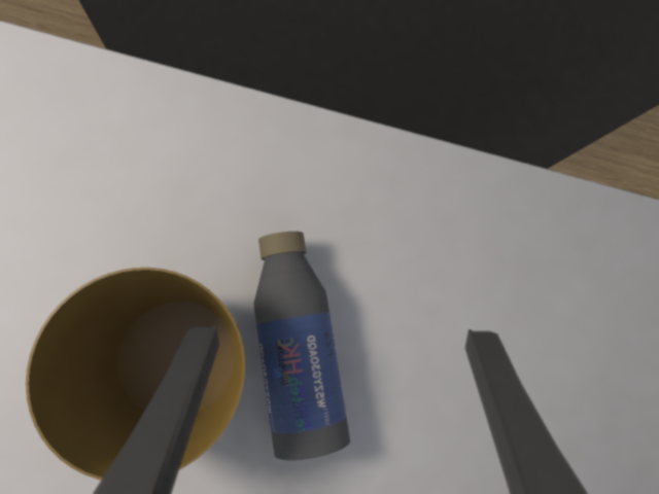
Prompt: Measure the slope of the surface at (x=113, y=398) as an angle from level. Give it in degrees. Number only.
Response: 81

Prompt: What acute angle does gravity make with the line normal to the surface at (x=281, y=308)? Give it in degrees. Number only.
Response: 18

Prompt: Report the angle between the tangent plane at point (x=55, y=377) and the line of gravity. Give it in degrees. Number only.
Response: 3

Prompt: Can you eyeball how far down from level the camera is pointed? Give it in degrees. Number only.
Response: 77

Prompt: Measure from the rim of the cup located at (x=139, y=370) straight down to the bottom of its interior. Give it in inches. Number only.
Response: 4

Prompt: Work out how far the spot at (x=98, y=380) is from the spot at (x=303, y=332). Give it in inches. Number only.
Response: 5

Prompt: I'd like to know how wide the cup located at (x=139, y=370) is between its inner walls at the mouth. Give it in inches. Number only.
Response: 4

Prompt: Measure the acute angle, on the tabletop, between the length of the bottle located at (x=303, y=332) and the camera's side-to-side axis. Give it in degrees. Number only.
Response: 81

